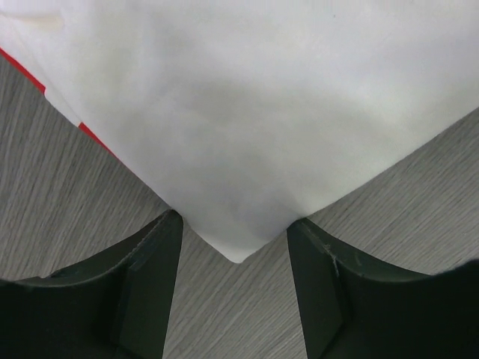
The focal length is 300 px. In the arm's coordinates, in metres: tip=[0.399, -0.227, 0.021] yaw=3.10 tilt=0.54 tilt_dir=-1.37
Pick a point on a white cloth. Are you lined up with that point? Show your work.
White cloth: at (253, 110)
Spot straight below the gripper: (233, 216)
Error right in the image ≈ 0.009 m
Error up in the image ≈ 0.053 m
Image right, in the arm's axes = (cos(yaw), sin(yaw)) = (cos(3.10), sin(3.10)) = (-0.999, 0.042)
Image up, in the arm's axes = (-sin(yaw), cos(yaw)) = (-0.042, -0.999)
Move = error right · image right + error up · image up = 0.009 · (-0.999, 0.042) + 0.053 · (-0.042, -0.999) = (-0.011, -0.053) m
New position = tip + move = (0.399, -0.227) + (-0.011, -0.053) = (0.388, -0.280) m
Distance to move = √((-0.011)² + (-0.053)²) = 0.054 m
Lined up (within 0.02 m)? 0.054 ≥ 0.02, so no
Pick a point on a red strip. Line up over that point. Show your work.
Red strip: at (17, 65)
Spot straight below the gripper: (233, 216)
Error right in the image ≈ -0.097 m
Error up in the image ≈ 0.072 m
Image right, in the arm's axes = (cos(yaw), sin(yaw)) = (cos(3.10), sin(3.10)) = (-0.999, 0.042)
Image up, in the arm's axes = (-sin(yaw), cos(yaw)) = (-0.042, -0.999)
Move = error right · image right + error up · image up = -0.097 · (-0.999, 0.042) + 0.072 · (-0.042, -0.999) = (0.094, -0.076) m
New position = tip + move = (0.399, -0.227) + (0.094, -0.076) = (0.493, -0.303) m
Distance to move = √(0.094² + (-0.076)²) = 0.121 m
Lined up to begin with (within 0.02 m)? 0.121 ≥ 0.02, so no
